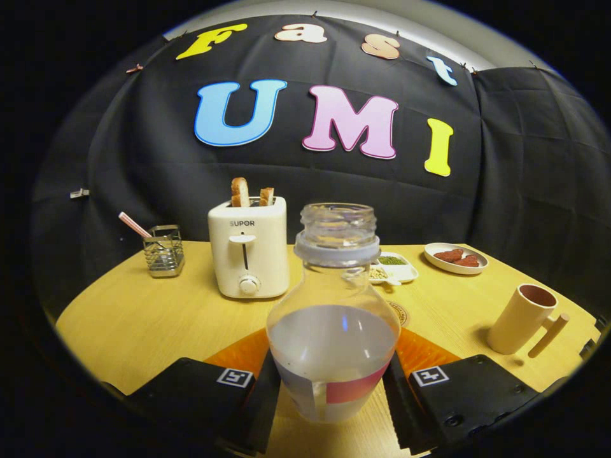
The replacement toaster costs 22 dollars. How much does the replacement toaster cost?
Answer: It costs 22 dollars.
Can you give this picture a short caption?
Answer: Gripping a bottle at the table
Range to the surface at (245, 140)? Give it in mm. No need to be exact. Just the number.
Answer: 591
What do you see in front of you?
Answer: I see my gripper around an open clear bottle at a wooden table with a white toaster, a mug and some dishes, in front of a black curtain with colourful letters.
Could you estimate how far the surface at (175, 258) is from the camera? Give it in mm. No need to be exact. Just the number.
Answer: 369
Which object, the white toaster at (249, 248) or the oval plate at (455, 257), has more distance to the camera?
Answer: oval plate
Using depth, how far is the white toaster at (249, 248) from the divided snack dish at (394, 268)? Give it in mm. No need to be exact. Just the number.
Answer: 307
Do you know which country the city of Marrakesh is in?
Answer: Marrakesh is in Morocco.
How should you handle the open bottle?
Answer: Keep it upright, grip gently
